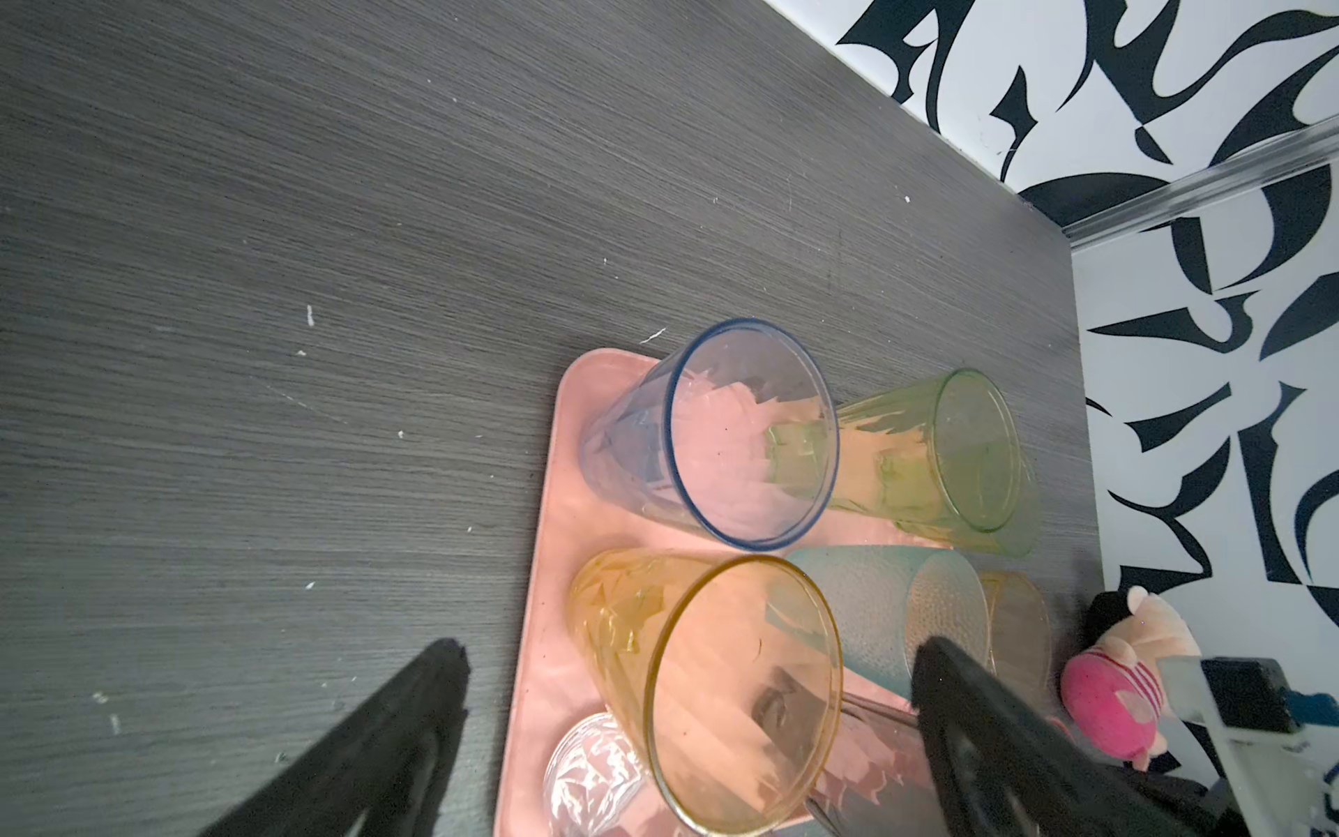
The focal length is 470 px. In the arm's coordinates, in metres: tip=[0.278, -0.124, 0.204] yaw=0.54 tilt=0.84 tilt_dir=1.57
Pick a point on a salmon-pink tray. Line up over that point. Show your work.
Salmon-pink tray: pixel (583, 527)
Where the gripper would land: (506, 572)
Error right in the image ~ 0.042 m
Error up in the image ~ 0.021 m
Image right, in the arm's axes = (cos(yaw), sin(yaw)) = (cos(0.54), sin(0.54)) = (0.858, 0.514)
Image up, in the arm's axes = (-sin(yaw), cos(yaw)) = (-0.514, 0.858)
Move = error right * image right + error up * image up = 0.042 * (0.858, 0.514) + 0.021 * (-0.514, 0.858) = (0.025, 0.040) m
Target = tip + move = (0.278, -0.124) + (0.025, 0.040) = (0.303, -0.084) m
Distance to move = sqrt(0.025**2 + 0.040**2) = 0.047 m
Lined up before moving (within 0.02 m)? 0.047 >= 0.02, so no
